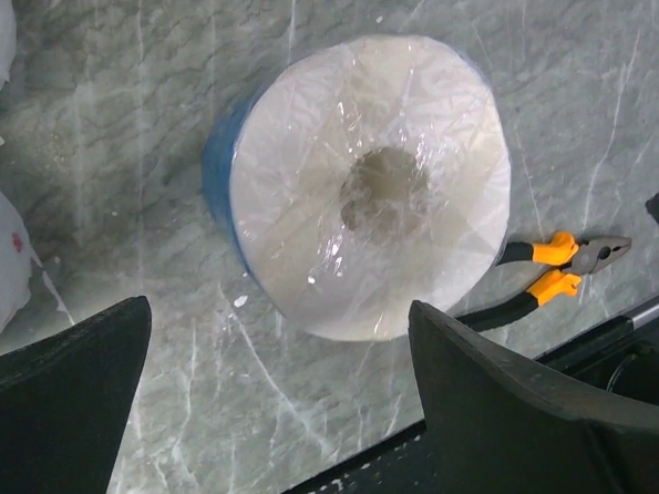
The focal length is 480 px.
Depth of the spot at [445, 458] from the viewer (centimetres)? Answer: It's roughly 11.5 centimeters from the lens.
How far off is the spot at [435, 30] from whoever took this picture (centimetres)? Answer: Maybe 27.5 centimeters.
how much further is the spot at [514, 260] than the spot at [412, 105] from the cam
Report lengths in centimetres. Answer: Approximately 15.3 centimeters.
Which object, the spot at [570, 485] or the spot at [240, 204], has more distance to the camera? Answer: The spot at [240, 204], by depth.
